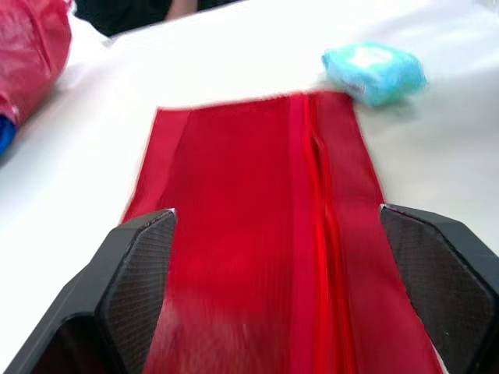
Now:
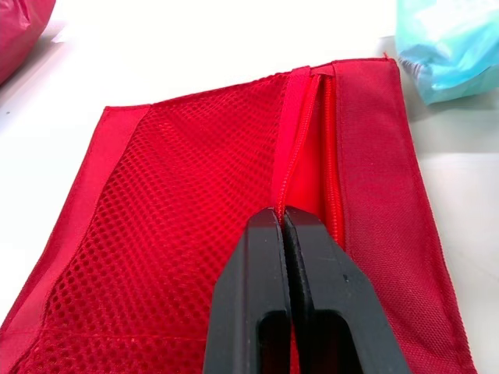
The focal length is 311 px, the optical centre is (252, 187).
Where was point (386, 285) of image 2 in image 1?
[328, 171]
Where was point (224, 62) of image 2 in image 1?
[219, 83]
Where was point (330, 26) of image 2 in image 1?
[288, 60]
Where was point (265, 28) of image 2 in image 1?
[244, 62]
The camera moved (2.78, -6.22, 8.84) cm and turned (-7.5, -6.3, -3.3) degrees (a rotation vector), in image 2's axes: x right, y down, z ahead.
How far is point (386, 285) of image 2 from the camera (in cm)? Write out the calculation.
Match in image 1: (328, 171)
Lens distortion: small
With the camera's turn undone = (328, 171) rotated by (7.5, 6.3, 3.3) degrees = (369, 134)
Parallax in y = 134 − 285 = -151 px
Pixels from centre = 134 − 187 = -53 px
Depth = (focal length × move down − pixels from centre × move ahead) ÷ parallax = (311 × (-6.22) − (-53) × 8.84) ÷ (-151) = (-1934.42 − (-468.52)) ÷ (-151) = -1465.9 ÷ (-151) = 9.7 cm
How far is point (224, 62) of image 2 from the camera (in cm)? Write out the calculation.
Match in image 1: (219, 83)
Lens distortion: small
With the camera's turn undone = (219, 83) rotated by (7.5, 6.3, 3.3) degrees = (260, 35)
Parallax in x = 260 − 224 = 36 px
Pixels from centre = 260 − 252 = 8 px
Depth = (focal length × move right − pixels from centre × move ahead) ÷ parallax = (311 × 2.78 − 8 × 8.84) ÷ 36 = (864.58 − 70.72) ÷ 36 = 793.86 ÷ 36 = 22.1 cm
